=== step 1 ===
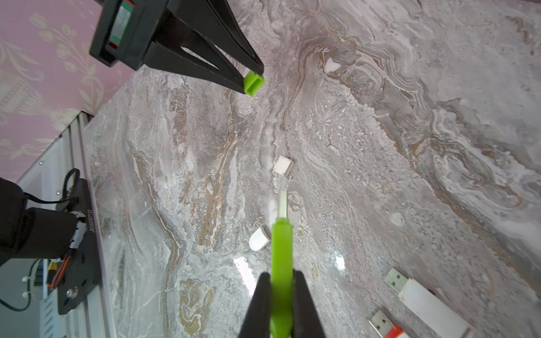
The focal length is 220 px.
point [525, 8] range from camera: 18.5 cm
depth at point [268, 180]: 24.6 cm
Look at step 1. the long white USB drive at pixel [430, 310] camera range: 14.9 cm
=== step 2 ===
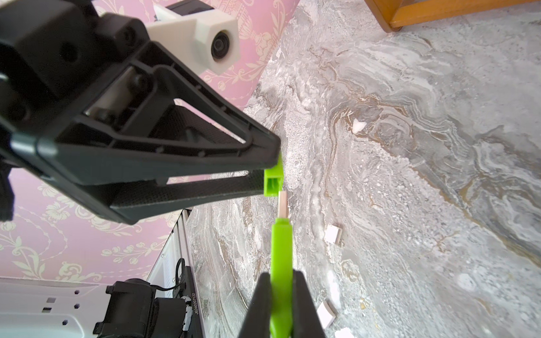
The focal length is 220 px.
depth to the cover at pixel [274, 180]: 10.5 cm
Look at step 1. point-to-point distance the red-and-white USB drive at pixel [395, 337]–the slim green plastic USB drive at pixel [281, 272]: 12.8 cm
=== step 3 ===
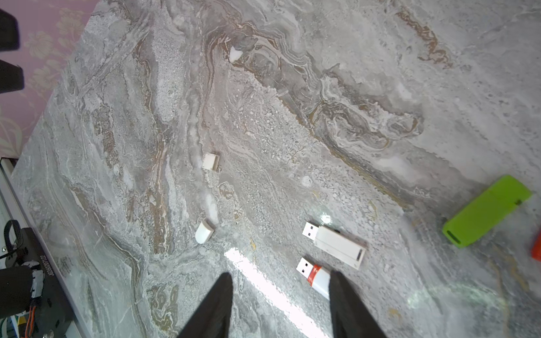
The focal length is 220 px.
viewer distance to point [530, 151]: 15.0 cm
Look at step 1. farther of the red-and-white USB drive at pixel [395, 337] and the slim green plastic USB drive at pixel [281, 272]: the red-and-white USB drive
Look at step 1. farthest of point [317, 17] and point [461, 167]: point [317, 17]
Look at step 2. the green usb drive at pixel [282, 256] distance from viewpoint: 8.8 cm
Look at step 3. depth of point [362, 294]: 18.3 cm
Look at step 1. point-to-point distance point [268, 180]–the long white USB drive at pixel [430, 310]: 16.7 cm
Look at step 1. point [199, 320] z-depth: 23.0 cm
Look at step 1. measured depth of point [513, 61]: 17.7 cm
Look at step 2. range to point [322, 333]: 6.4 cm
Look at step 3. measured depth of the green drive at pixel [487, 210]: 15.0 cm
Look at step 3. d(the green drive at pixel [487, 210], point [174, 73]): 36.7 cm
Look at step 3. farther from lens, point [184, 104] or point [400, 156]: point [184, 104]
